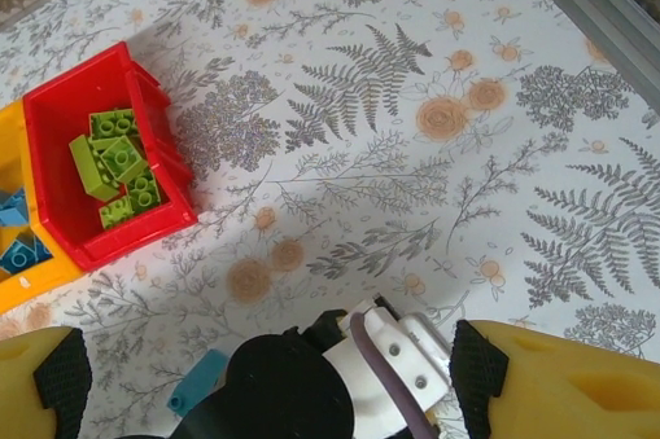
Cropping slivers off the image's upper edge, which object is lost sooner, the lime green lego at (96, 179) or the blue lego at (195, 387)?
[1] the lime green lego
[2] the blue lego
1
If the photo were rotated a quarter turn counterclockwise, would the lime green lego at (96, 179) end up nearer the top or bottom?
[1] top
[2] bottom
2
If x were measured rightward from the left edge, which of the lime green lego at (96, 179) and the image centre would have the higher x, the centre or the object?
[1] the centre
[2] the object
1
